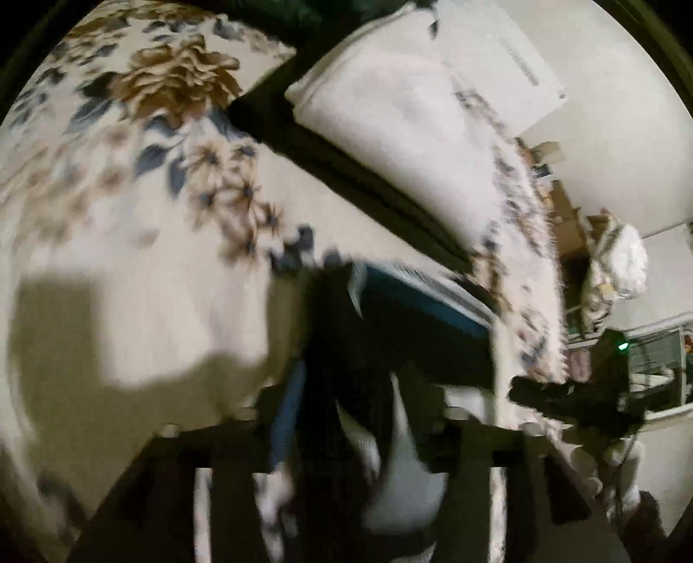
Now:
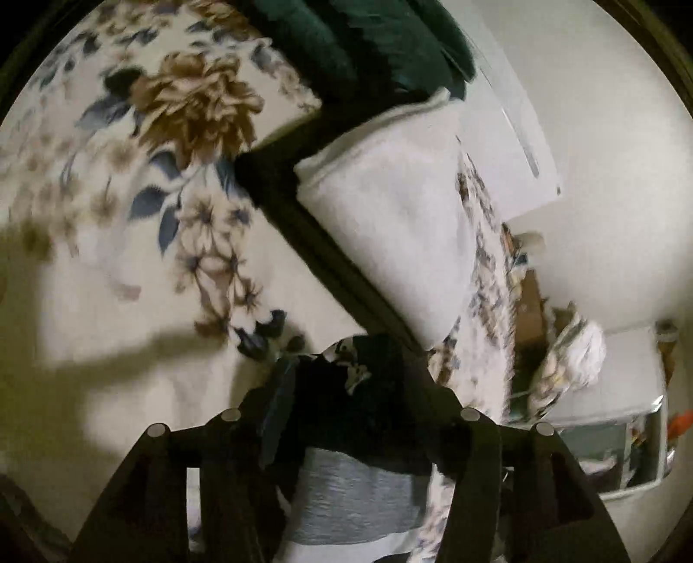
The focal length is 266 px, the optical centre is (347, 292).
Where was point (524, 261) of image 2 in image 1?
[547, 172]
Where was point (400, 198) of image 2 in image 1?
[396, 99]
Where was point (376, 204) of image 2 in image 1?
[374, 108]
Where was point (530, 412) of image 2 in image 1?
[586, 326]
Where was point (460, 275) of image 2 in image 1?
[482, 170]
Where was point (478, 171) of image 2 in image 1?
[477, 91]
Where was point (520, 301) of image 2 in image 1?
[553, 212]
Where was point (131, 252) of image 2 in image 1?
[143, 205]
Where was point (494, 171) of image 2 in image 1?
[492, 87]
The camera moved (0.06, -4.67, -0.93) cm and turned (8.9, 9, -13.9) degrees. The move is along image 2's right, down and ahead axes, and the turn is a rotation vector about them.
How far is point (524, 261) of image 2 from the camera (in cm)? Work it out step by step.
Same point in image 1: (547, 172)
Lens distortion: too large to triangulate
Estimated depth ~ 135.7 cm
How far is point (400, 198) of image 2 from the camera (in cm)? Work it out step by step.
Same point in image 1: (396, 99)
Lens distortion: too large to triangulate
Estimated depth ~ 24.9 cm
